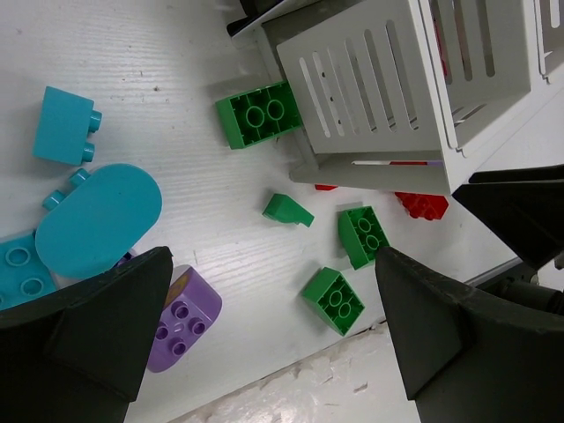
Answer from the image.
Query: Which side of the purple lego seen at (x=192, y=304), left or right from the camera's view, can a gripper come in from sideways with no risk of bumping the green brick seen at (x=328, y=293)?
A: right
B: left
Result: B: left
Query: Seen from the camera, does reaching the purple lego seen at (x=192, y=304) from its right put the hand between the green brick seen at (x=328, y=293) and the purple lego seen at (x=192, y=304)?
A: yes
B: no
Result: A: yes
